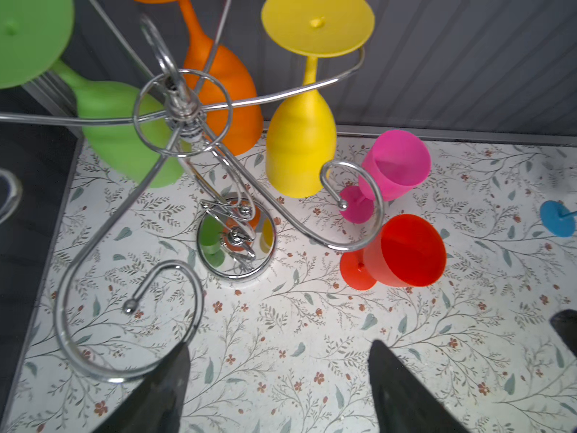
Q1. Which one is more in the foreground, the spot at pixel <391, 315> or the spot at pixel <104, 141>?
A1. the spot at pixel <104, 141>

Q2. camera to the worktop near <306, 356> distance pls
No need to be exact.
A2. around 402 millimeters

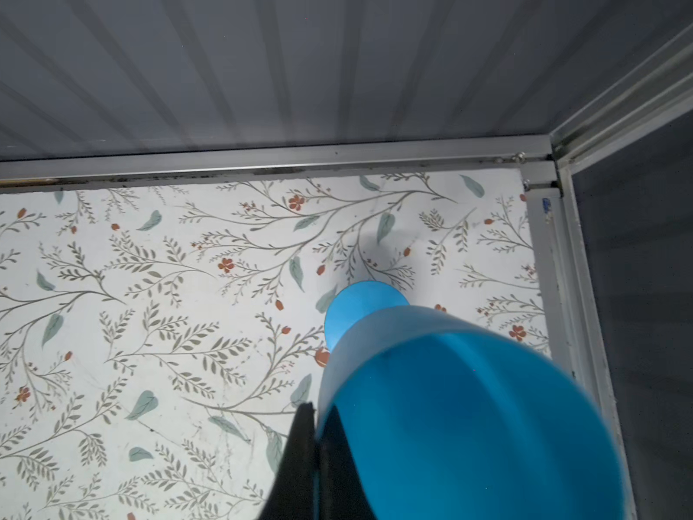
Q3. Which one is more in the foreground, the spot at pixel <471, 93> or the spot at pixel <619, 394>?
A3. the spot at pixel <471, 93>

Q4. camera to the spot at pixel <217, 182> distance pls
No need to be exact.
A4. around 294 millimeters

